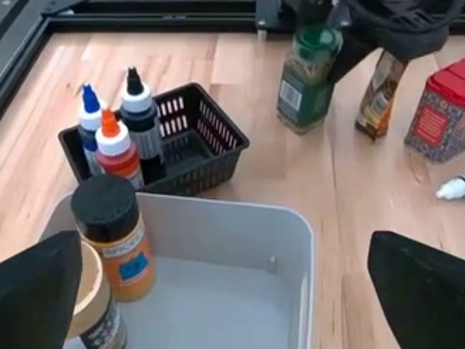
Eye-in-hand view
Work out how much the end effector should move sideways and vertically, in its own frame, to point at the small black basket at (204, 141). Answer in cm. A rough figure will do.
Right: 1 cm, down: 8 cm.
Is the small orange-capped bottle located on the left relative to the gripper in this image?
Yes.
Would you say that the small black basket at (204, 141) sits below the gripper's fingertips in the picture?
No.
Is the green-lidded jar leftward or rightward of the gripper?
Right.
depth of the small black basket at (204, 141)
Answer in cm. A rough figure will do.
50 cm.
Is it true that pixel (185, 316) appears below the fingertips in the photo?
Yes.
